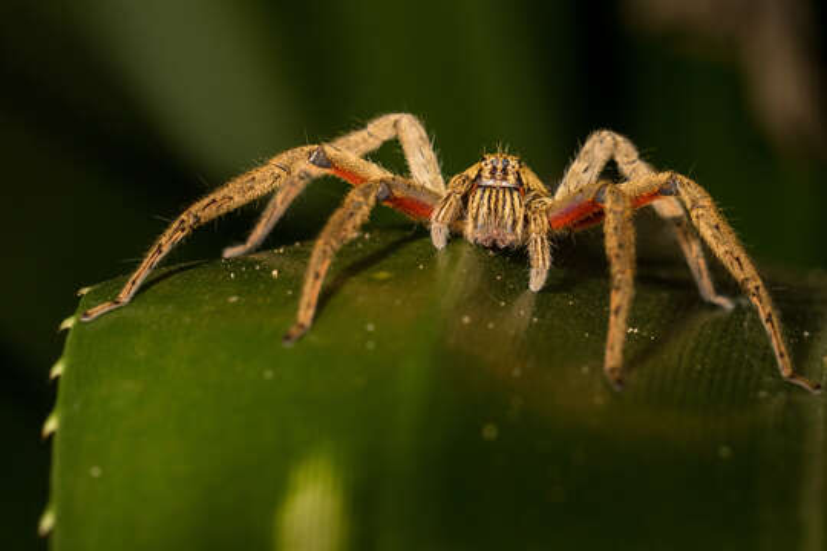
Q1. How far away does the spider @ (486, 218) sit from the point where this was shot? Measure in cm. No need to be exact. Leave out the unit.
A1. 12

